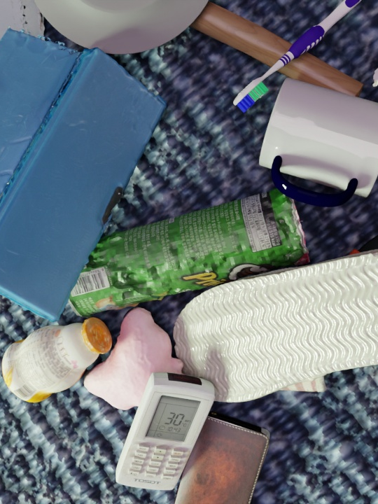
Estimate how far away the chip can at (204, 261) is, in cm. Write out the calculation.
Opposite edges: (70, 291), (304, 233)
Physical size across the view: about 22.0 cm
Size in pixels = sqrt((304 - 70)^2 + (291 - 233)^2) = 241 px
Focal length: about 640 px
Depth = focal length * physical size / size in pixels = 640 * 22.0 / 241 = 58.4 cm
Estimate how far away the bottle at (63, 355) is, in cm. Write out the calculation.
Opposite edges: (5, 383), (109, 331)
Physical size across the view: about 11.0 cm
Size in pixels = sqrt((109 - 5)^2 + (383 - 331)^2) = 116 px
Depth = focal length * physical size / size in pixels = 640 * 11.0 / 116 = 60.7 cm
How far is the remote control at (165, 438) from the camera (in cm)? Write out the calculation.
Opposite edges: (187, 375), (142, 488)
Physical size across the view: about 11.2 cm
Size in pixels = sqrt((187 - 142)^2 + (488 - 375)^2) = 122 px
Depth = focal length * physical size / size in pixels = 640 * 11.2 / 122 = 58.8 cm
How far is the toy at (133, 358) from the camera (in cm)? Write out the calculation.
Opposite edges: (149, 311), (94, 395)
Physical size across the view: about 9.5 cm
Size in pixels = sqrt((149 - 94)^2 + (395 - 311)^2) = 100 px
Depth = focal length * physical size / size in pixels = 640 * 9.5 / 100 = 60.8 cm
